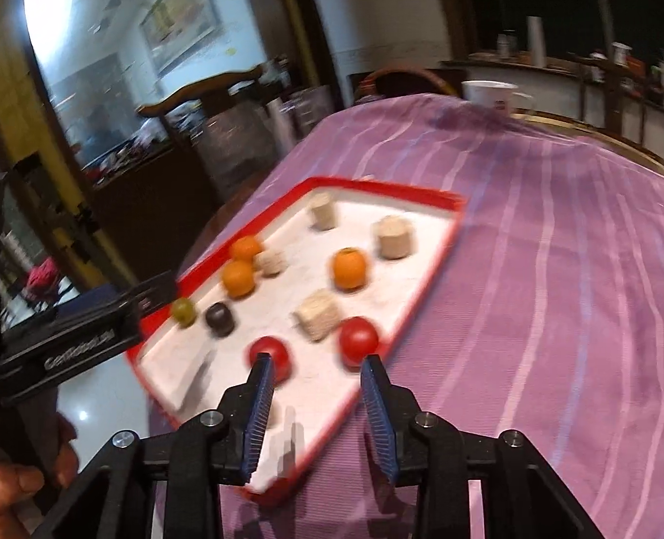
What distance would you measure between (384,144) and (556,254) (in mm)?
298

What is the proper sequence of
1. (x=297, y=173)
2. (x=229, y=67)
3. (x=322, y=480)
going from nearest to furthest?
(x=322, y=480)
(x=297, y=173)
(x=229, y=67)

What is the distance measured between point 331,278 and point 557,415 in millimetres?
195

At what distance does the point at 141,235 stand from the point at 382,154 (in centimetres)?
101.4

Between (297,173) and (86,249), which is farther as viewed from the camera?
(86,249)

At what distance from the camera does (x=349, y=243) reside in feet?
0.957

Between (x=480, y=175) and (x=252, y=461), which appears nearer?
(x=252, y=461)

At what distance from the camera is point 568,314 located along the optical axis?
174 mm

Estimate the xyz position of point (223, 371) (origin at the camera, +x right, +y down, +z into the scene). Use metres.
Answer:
(-0.081, 0.077, 0.206)

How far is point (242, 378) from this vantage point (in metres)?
0.198

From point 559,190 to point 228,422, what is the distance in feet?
1.355

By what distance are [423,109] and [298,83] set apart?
48.25 inches

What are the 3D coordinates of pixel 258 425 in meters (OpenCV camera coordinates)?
(-0.022, 0.048, 0.081)

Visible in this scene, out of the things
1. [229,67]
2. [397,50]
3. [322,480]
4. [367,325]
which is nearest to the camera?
[322,480]

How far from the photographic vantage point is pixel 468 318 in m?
0.197

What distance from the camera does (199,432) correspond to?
0.065 m

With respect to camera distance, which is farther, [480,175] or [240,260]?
[480,175]

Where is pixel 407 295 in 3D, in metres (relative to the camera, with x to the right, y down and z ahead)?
(0.058, 0.020, 0.226)

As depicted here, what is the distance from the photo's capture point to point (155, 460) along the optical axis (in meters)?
0.057

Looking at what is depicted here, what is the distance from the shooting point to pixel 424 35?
123.3cm

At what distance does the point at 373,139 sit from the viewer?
17.22 inches

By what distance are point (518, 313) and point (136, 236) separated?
1218 mm

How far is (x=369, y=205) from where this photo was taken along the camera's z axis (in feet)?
1.108
